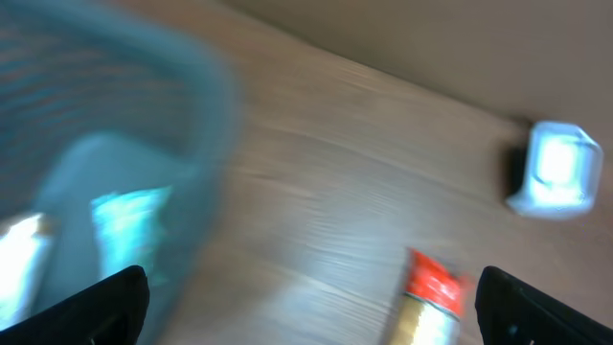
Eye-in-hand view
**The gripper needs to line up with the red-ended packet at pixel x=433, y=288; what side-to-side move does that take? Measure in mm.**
175 right

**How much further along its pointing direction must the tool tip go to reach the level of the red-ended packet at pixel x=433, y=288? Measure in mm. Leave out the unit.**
247

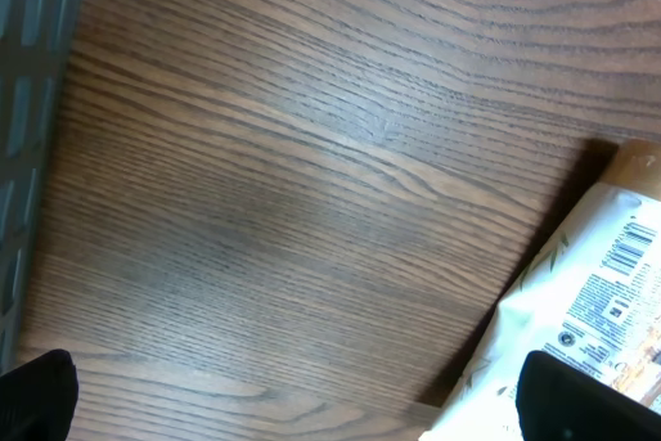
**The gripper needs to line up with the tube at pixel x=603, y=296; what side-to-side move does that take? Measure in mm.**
165 right

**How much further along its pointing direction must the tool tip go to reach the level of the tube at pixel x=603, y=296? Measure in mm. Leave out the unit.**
108

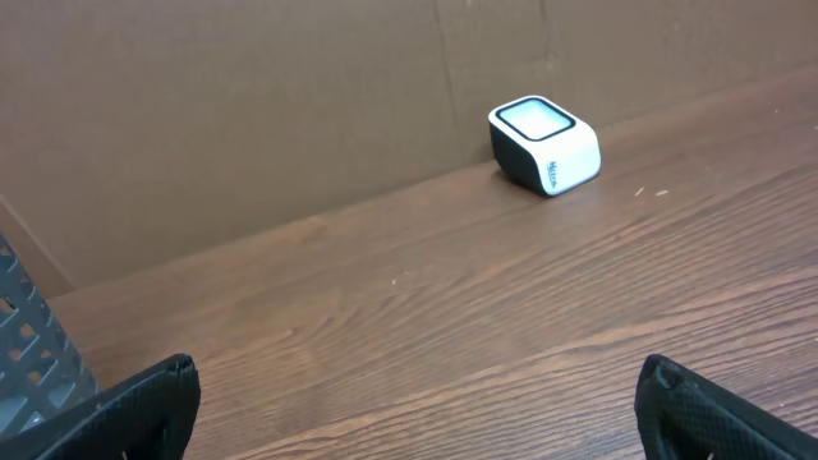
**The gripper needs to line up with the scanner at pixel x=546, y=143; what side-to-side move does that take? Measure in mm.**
153 right

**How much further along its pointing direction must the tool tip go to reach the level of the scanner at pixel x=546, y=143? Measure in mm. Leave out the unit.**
396

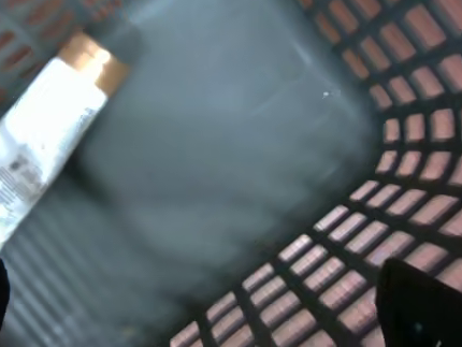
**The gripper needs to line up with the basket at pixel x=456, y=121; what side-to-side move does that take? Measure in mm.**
164 right

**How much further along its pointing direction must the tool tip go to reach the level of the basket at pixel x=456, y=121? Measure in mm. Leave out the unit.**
128

